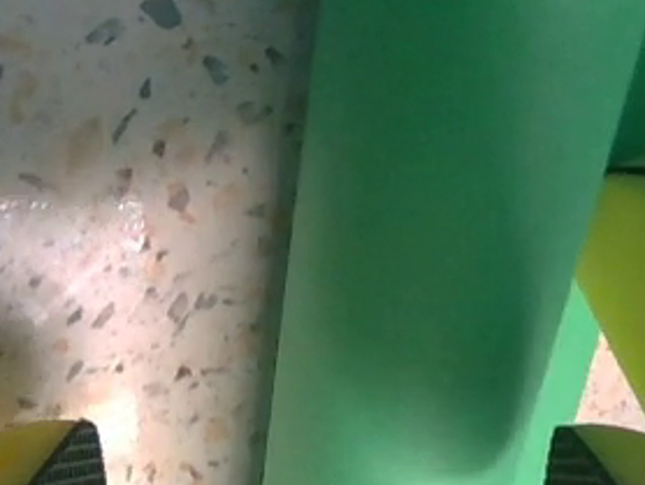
Prompt: Tell me how far into the scene point 383,274 sits, measured from the camera. Roughly is fine.
Response: 89 millimetres.

Prompt: the paper near 497,42 further than 30 millimetres from cam
Return a boolean.
Response: True

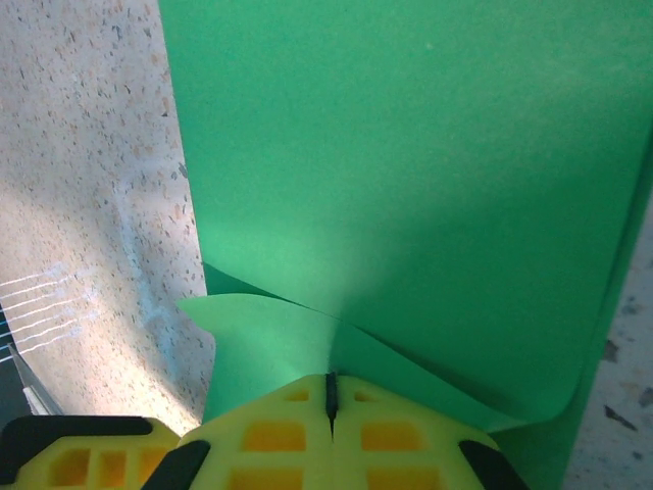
Prompt: Tell me how far into the scene the paper near 408,173 sits, measured from the camera. Roughly is fine.
Response: 66 millimetres.

Prompt: point 136,224 further than 300 millimetres from cam
Return a boolean.
Response: False

